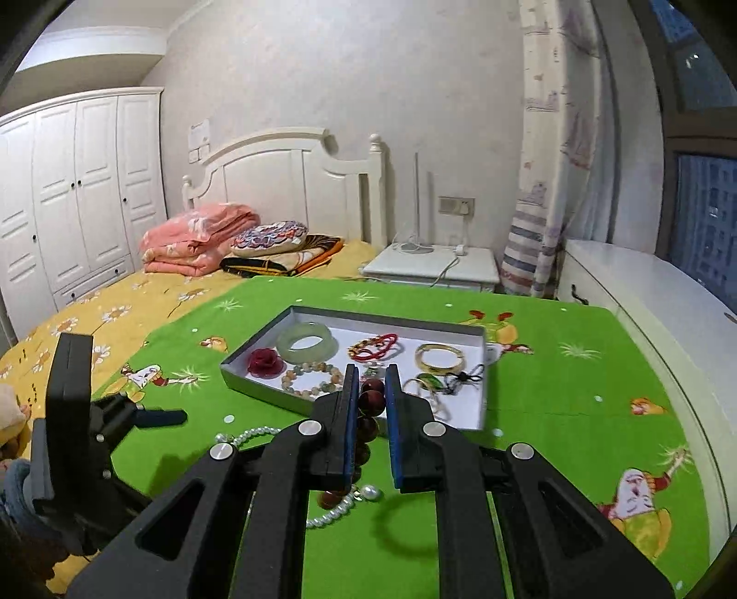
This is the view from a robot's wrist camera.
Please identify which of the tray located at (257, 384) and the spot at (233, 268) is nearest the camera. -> tray located at (257, 384)
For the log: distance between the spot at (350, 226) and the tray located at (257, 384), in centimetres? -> 126.8
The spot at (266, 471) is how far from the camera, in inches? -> 2.2
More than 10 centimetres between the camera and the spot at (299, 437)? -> No
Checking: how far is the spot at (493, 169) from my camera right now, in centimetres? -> 112.6
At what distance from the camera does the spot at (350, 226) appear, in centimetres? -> 144.5
